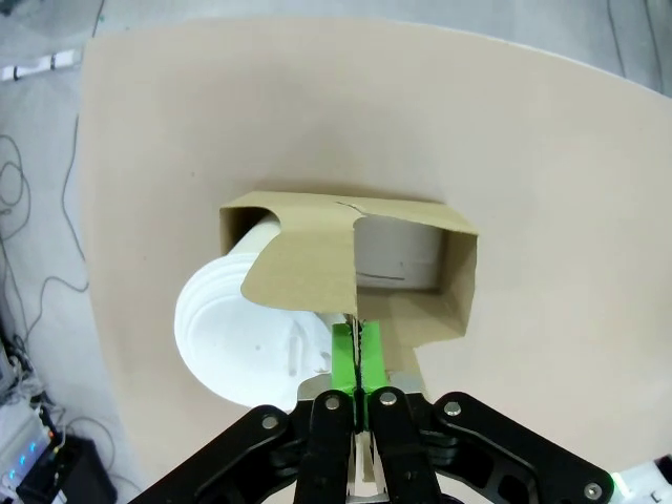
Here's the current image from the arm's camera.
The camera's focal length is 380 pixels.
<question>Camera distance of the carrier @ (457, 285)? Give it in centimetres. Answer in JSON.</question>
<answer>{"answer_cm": 30.4}</answer>
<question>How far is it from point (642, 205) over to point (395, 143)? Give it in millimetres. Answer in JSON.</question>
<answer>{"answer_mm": 301}</answer>
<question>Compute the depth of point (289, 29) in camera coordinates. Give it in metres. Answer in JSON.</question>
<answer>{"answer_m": 0.286}</answer>
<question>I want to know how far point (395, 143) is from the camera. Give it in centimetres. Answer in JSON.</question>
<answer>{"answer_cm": 31.6}</answer>
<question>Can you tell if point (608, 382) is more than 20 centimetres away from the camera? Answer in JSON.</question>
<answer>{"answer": true}</answer>
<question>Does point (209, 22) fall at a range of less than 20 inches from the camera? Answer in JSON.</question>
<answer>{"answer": true}</answer>
